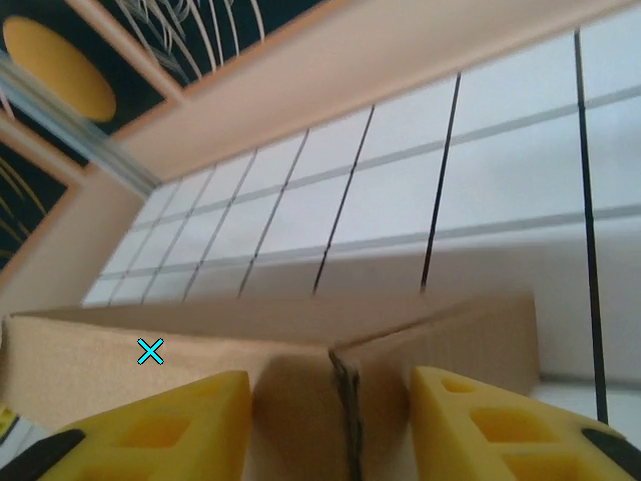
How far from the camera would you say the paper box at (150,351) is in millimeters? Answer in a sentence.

The paper box at (150,351) lies at roughly 126 mm from the camera.

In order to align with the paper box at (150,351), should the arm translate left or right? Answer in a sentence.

With the gripper as reference, the paper box at (150,351) sits to the left.

